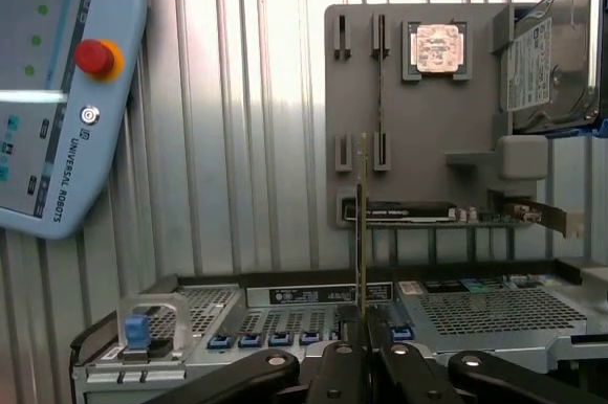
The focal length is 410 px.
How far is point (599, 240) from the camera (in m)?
0.418
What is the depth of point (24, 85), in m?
0.373
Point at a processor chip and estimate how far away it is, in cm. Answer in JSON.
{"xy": [438, 42], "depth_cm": 38.1}
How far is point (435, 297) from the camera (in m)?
0.354
